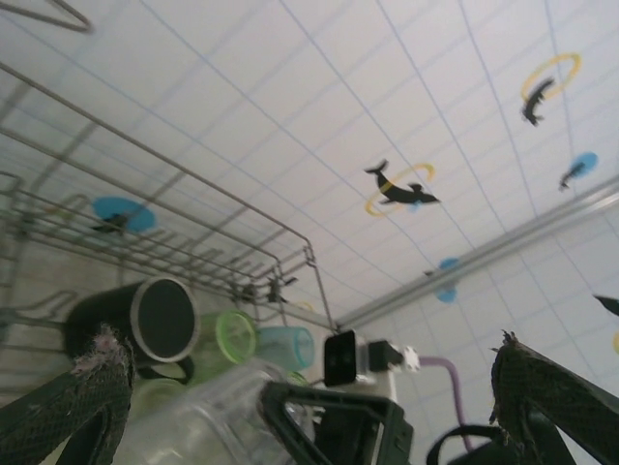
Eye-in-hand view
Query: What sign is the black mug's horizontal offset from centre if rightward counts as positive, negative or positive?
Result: negative
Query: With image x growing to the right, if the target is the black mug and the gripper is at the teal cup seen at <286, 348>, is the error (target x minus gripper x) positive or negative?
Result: negative
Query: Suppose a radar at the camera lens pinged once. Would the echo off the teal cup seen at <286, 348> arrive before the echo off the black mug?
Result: no
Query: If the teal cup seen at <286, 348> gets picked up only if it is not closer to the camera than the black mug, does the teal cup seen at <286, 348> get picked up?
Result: yes
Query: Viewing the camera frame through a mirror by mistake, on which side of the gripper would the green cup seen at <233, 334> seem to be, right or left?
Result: right
